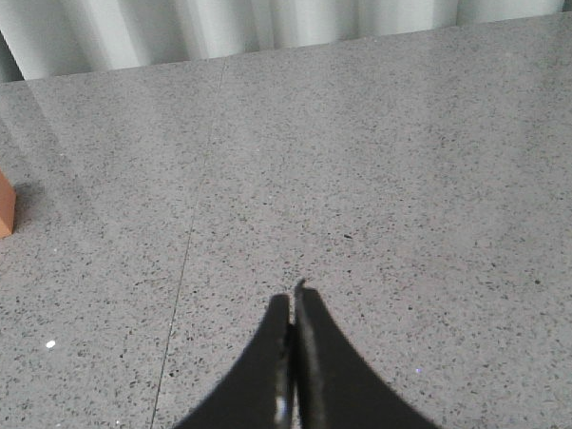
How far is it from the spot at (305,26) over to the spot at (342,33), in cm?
The spot at (342,33) lies at a distance from the spot at (305,26) of about 5.2 centimetres.
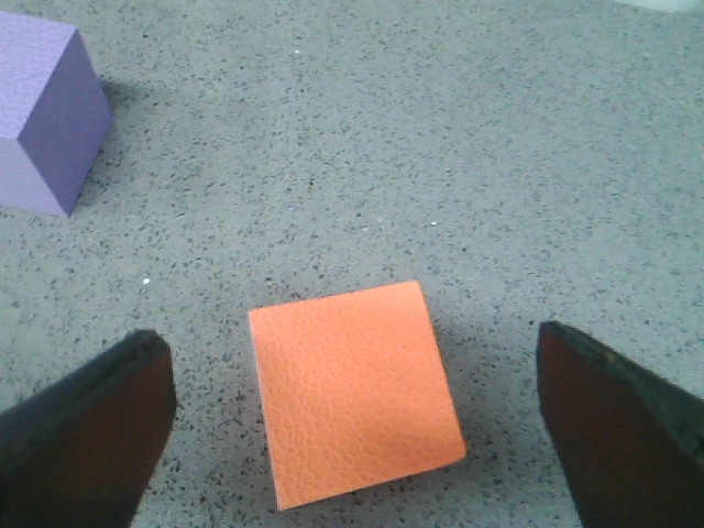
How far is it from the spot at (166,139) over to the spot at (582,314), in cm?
The spot at (582,314) lies at a distance from the spot at (166,139) of about 22.2 centimetres.
